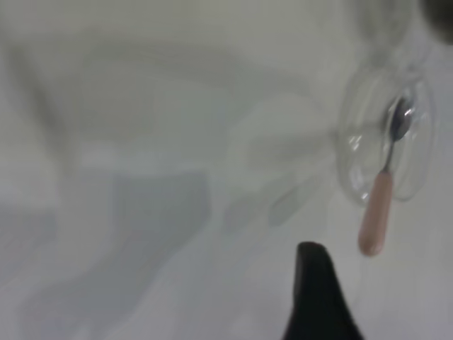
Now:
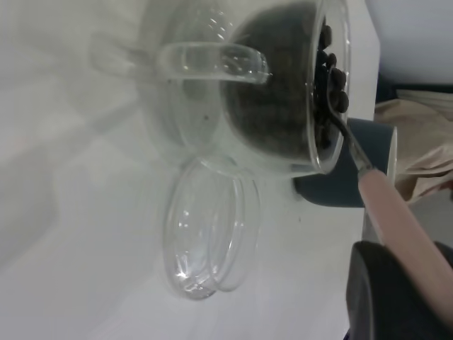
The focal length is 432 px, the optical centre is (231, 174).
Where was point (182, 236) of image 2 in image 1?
[360, 144]
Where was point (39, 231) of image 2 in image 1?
[253, 97]
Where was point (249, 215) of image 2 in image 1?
[424, 146]
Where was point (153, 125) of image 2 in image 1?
[342, 26]
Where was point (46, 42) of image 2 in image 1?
out of view
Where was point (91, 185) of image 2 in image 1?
[291, 69]
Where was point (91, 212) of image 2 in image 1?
[289, 93]
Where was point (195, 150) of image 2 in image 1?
[378, 59]
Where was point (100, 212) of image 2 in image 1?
[295, 97]
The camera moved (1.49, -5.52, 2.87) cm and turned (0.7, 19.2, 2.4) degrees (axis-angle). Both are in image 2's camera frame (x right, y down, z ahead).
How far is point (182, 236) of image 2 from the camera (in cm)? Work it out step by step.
Match in image 1: (360, 144)
Lens distortion: small
Corrected for the turn = (360, 144) rotated by (-0.7, -19.2, -2.4) degrees = (210, 148)
Disparity in y = 148 - 236 = -88 px
Pixels from centre = 148 - 174 = -26 px
Depth = (focal length * move down - pixels from centre * move ahead) / disparity = (432 * (-5.52) - (-26) * 2.87) / (-88) = (-2384.64 - (-74.62)) / (-88) = -2310.02 / (-88) = 26.3 cm
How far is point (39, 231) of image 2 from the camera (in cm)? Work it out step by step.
Match in image 1: (253, 97)
Lens distortion: small
Corrected for the turn = (253, 97) rotated by (-0.7, -19.2, -2.4) degrees = (102, 102)
Disparity in y = 102 - 231 = -129 px
Pixels from centre = 102 - 174 = -72 px
Depth = (focal length * move down - pixels from centre * move ahead) / disparity = (432 * (-5.52) - (-72) * 2.87) / (-129) = (-2384.64 - (-206.64)) / (-129) = -2178 / (-129) = 16.9 cm
